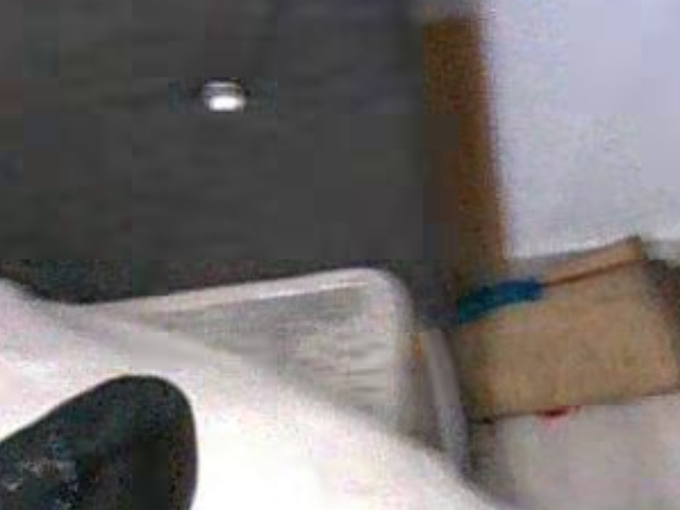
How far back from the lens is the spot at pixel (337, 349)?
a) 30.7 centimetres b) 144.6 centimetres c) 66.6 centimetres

c

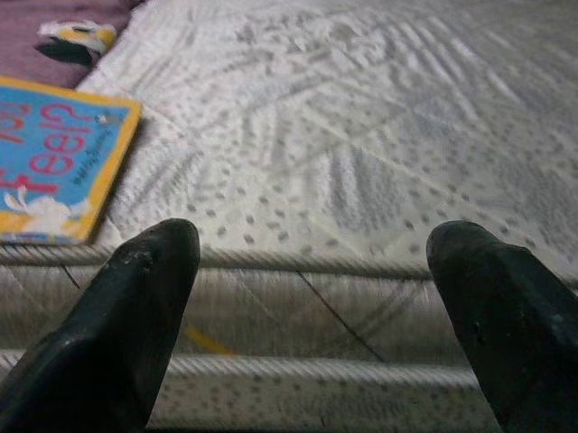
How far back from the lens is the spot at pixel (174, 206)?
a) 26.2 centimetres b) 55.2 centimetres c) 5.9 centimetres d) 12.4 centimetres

a

